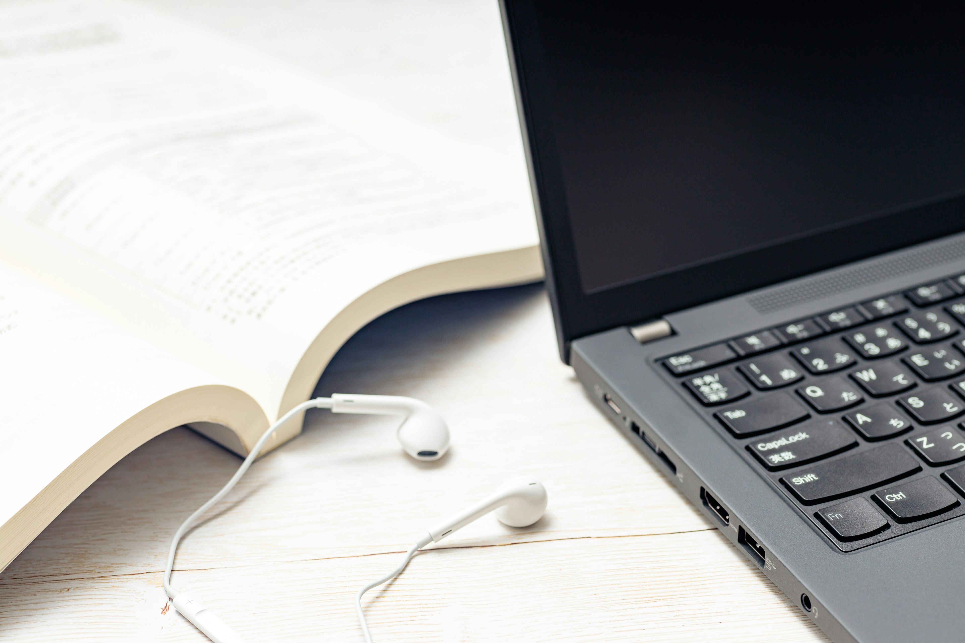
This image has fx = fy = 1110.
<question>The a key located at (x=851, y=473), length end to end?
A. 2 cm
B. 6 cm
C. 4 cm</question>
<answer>C. 4 cm</answer>
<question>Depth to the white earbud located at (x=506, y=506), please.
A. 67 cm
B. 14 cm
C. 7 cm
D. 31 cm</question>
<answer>D. 31 cm</answer>
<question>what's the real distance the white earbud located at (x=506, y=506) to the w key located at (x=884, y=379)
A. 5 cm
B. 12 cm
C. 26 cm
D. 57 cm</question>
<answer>B. 12 cm</answer>
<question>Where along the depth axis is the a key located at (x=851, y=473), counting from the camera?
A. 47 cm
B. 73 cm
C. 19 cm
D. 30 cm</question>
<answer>D. 30 cm</answer>
